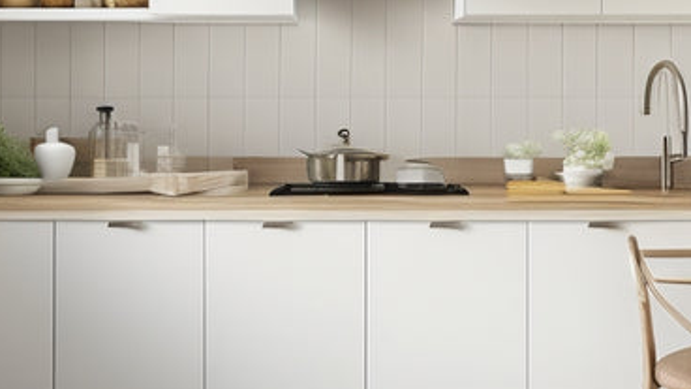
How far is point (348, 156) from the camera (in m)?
4.164
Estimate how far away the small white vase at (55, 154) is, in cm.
419.9
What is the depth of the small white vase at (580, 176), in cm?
416.8
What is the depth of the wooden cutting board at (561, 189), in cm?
408.6
